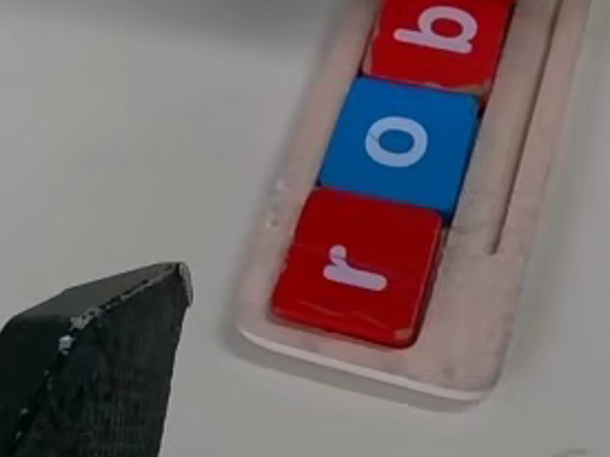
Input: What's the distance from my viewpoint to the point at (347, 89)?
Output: 208 millimetres
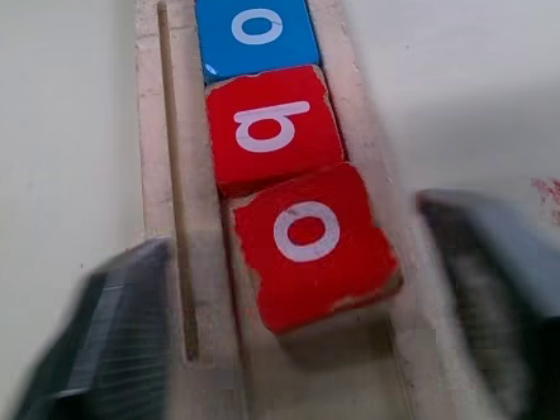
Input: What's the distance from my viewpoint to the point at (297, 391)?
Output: 103 millimetres
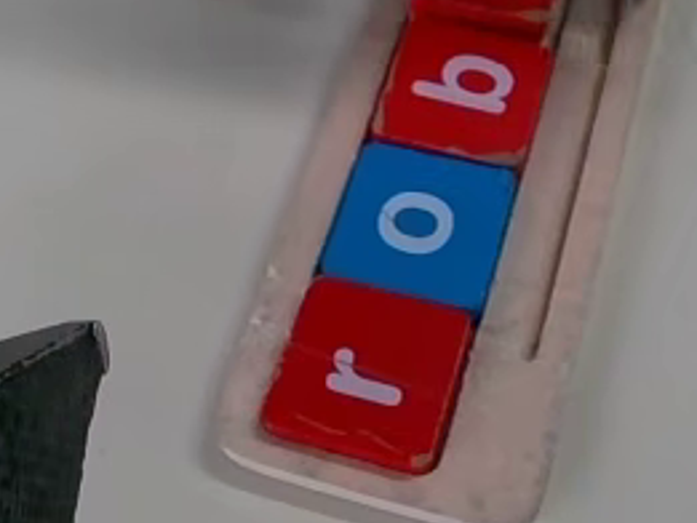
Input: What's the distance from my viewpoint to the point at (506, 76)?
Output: 211 millimetres
